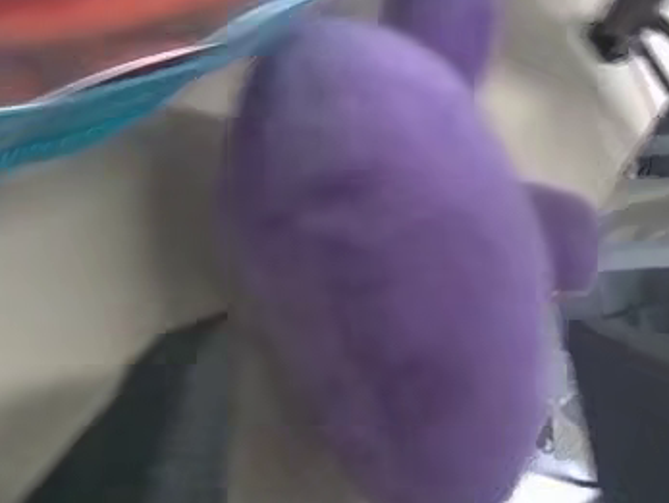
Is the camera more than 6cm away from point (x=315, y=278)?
yes

